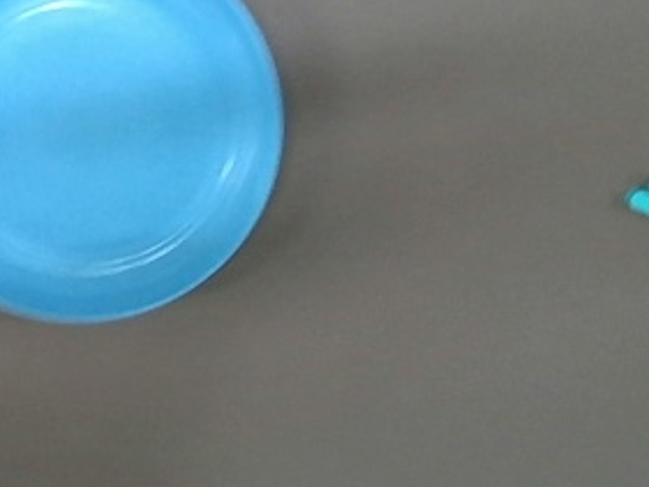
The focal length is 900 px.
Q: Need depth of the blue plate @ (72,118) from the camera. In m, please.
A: 0.428
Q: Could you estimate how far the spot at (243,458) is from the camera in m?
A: 0.516
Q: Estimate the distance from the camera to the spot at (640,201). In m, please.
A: 0.499
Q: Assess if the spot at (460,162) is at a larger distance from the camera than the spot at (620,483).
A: Nope
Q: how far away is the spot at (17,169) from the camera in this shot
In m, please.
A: 0.431
